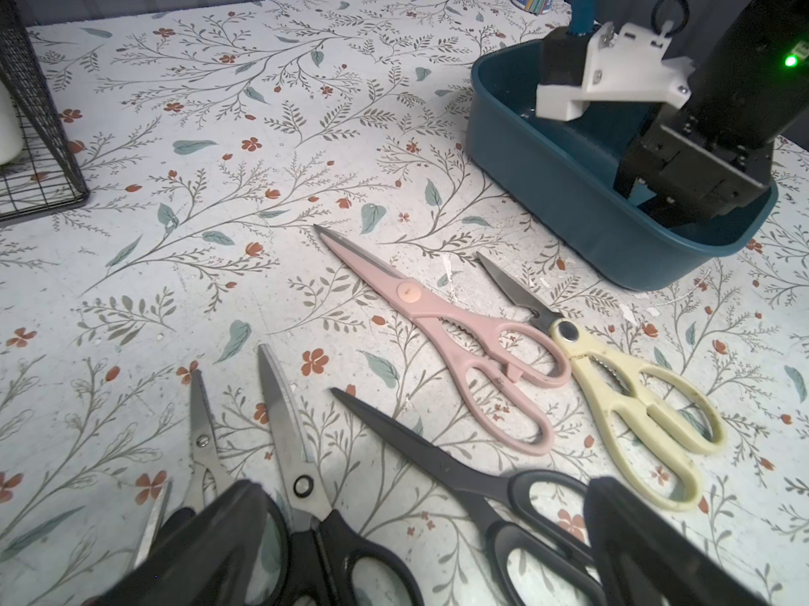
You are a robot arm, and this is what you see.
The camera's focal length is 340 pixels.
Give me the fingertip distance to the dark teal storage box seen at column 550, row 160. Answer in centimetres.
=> 23.3 centimetres
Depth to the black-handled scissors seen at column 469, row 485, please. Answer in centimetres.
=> 18.2 centimetres
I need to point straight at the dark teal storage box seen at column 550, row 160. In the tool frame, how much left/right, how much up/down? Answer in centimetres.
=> 9.5 centimetres right; 6.2 centimetres up
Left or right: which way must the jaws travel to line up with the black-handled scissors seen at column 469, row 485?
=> right
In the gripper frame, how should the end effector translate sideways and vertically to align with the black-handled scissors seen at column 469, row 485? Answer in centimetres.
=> 2.6 centimetres right; 7.7 centimetres down
